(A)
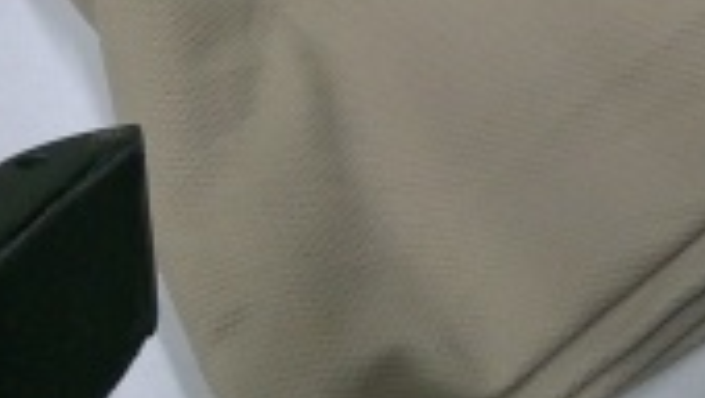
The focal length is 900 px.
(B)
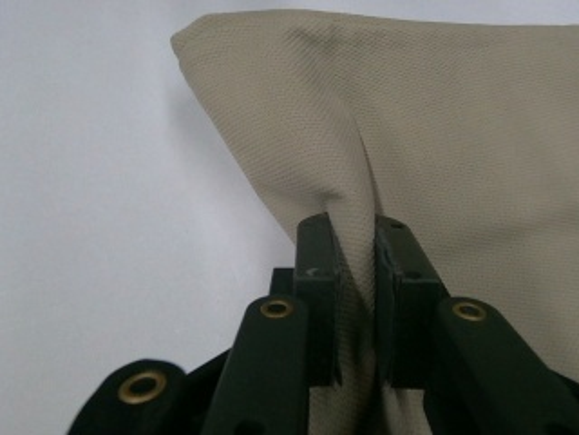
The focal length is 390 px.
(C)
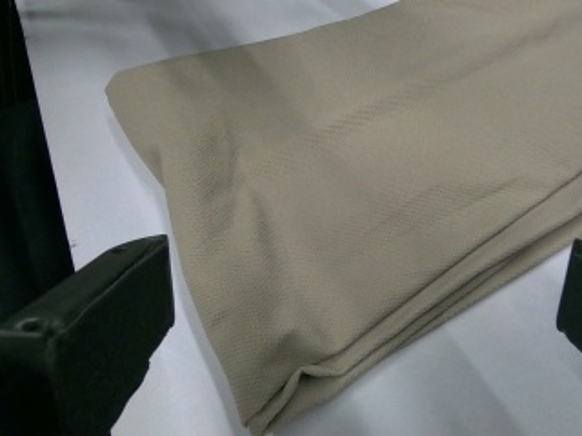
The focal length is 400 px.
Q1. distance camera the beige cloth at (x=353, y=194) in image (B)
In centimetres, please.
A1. It's about 9.5 centimeters away.

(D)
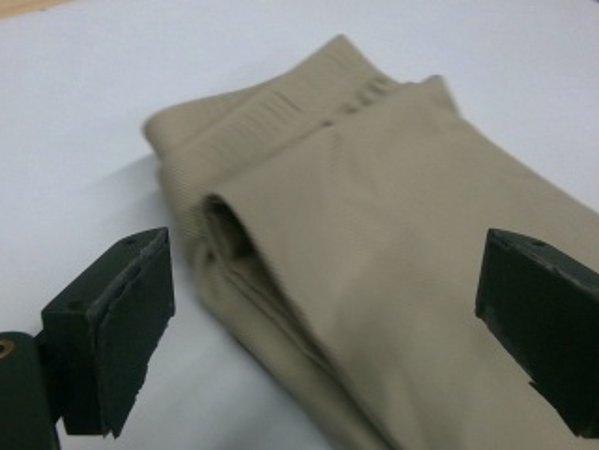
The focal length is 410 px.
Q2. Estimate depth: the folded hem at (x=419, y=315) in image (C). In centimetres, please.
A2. 12.5 centimeters from the camera.

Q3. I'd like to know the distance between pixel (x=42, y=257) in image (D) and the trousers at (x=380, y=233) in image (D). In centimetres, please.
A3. Close to 12.1 centimeters.

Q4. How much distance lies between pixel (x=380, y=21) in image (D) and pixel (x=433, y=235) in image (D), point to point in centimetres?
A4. I get 18.6 centimeters.

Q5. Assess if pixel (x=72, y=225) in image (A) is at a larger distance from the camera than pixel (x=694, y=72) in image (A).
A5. no

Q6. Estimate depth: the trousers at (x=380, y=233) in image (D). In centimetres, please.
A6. Roughly 15.2 centimeters.

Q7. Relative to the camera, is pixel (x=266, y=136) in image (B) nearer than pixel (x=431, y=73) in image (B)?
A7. yes

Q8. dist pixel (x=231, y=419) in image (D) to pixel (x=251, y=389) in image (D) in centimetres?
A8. I get 1.0 centimeters.

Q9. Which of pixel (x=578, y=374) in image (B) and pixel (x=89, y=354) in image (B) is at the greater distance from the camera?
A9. Pixel (x=89, y=354) in image (B) is further.

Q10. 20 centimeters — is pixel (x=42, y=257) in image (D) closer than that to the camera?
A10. yes

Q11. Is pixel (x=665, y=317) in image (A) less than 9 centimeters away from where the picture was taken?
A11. no

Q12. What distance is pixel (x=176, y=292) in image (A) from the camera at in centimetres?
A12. 13.4 centimeters.

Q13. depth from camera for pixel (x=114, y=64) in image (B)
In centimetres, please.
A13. It's about 15.0 centimeters away.

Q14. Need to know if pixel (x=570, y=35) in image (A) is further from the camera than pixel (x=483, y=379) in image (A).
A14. yes

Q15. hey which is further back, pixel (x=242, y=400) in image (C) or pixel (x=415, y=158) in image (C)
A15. Pixel (x=415, y=158) in image (C) is the farther one.

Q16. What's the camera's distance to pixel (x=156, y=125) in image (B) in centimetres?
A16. Looks like 13.8 centimeters.

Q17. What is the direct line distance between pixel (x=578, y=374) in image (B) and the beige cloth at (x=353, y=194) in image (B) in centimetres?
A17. Roughly 6.3 centimeters.

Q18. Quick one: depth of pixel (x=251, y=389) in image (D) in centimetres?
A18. It's about 12.3 centimeters away.

